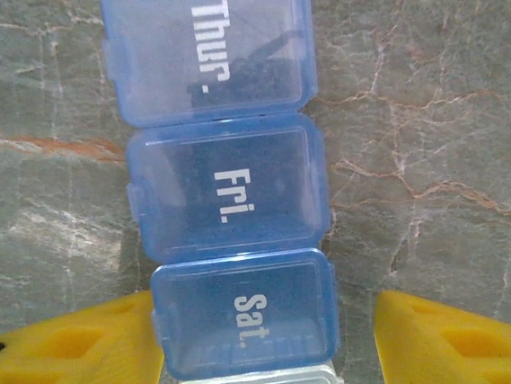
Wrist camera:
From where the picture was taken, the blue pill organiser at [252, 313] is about 7.7 cm away.
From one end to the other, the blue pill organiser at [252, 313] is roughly 4.0 cm.
